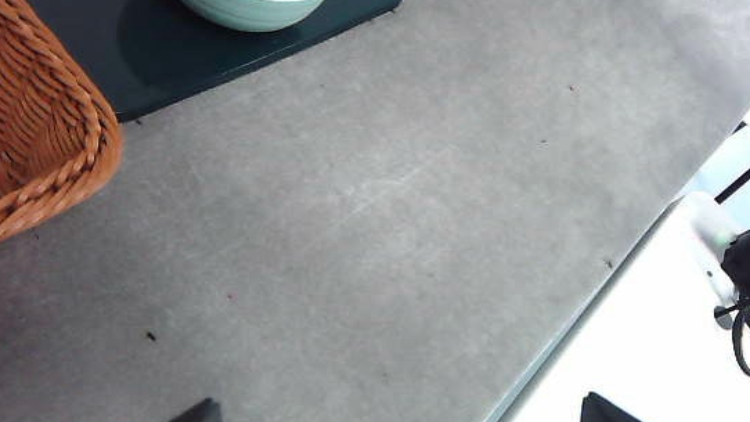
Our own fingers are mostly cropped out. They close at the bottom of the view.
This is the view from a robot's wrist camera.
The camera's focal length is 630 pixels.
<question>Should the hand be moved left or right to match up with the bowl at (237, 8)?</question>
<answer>left</answer>
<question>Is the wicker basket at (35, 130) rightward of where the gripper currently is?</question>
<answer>no</answer>
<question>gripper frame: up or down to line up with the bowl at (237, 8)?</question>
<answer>up</answer>
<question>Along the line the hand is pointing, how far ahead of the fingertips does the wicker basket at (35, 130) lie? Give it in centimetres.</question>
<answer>approx. 18.2 cm</answer>
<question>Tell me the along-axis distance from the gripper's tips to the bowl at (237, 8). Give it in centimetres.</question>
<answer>approx. 27.9 cm</answer>
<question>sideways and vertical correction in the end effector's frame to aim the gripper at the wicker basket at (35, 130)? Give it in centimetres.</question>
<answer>left by 16.7 cm and up by 2.7 cm</answer>
